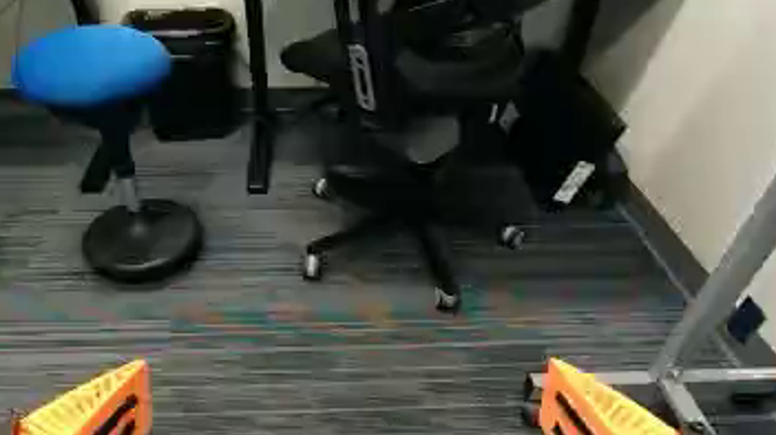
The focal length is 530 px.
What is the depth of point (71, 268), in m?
1.46
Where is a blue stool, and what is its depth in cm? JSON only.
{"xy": [93, 76], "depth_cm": 104.5}
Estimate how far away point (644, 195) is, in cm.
160.0
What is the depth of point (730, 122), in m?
1.27
